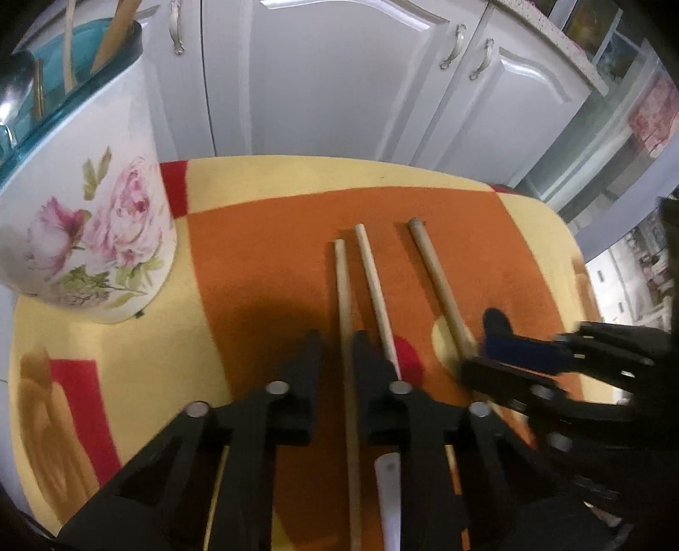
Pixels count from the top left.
How far into the scene is the cabinets @ (x=322, y=76), counting from the camera in cm? Return JSON. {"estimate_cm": 34.4}
Could you check if the point at (x=381, y=254) is closer to the camera than 10 centimetres? Return JSON. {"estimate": false}
Determine whether the point at (x=436, y=149) is positioned farther from the camera than the point at (x=320, y=488). Return JSON. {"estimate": true}
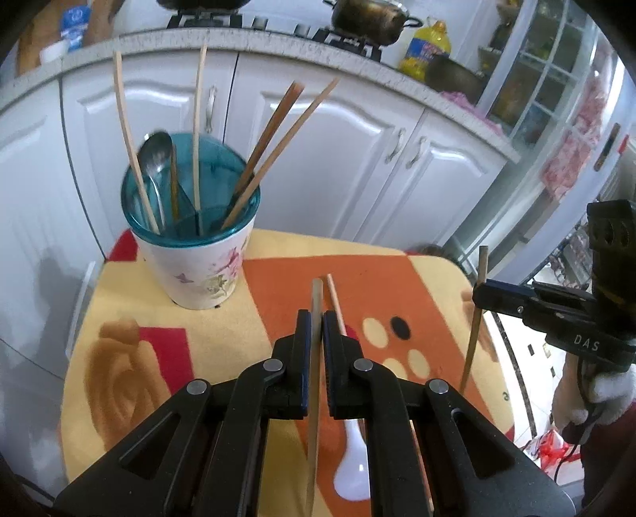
How far into the scene is the point at (x=382, y=402), counting from the camera in cm? Return JSON. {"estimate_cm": 6.2}
Could you check if the point at (x=205, y=237) is closer to the camera than 31 centimetres? Return JSON. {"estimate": true}
Determine whether the point at (x=380, y=401) is positioned farther from the camera than the floral holder cup @ (x=198, y=274). Return JSON. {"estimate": false}
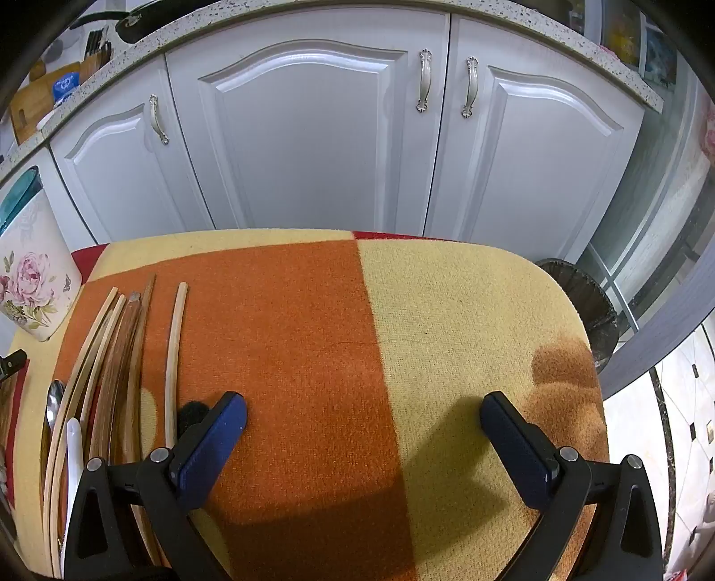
How far into the scene is the point at (x=374, y=157), counting from the camera in cm? Return JSON. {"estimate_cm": 40.1}
Could you check if the cloth-covered table @ (x=469, y=313) is closer to the camera than 30 centimetres? Return JSON. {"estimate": true}
Determine whether the point at (x=257, y=288) is positioned farther from the camera than the point at (x=508, y=460). Return JSON. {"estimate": true}
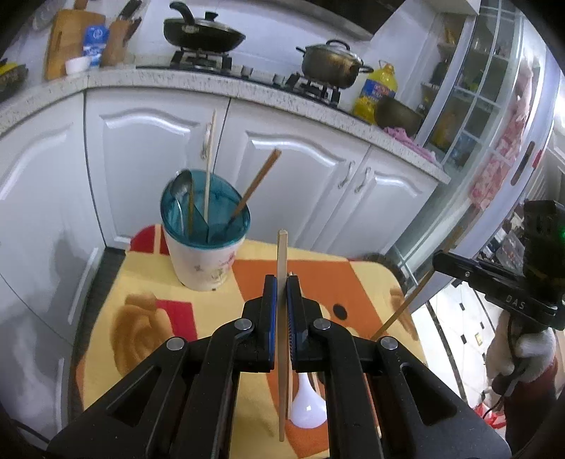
How far into the scene is the point at (x=210, y=276), counting from the camera in cm? Return JSON. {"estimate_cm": 28.6}
Could you check if the pot @ (x=328, y=67) is closer to the camera than 40 centimetres? Return JSON. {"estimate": false}
Determine whether the white spoon @ (x=306, y=406) is positioned farther from the camera than the pale wooden chopstick @ (x=281, y=254). Return JSON. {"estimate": true}
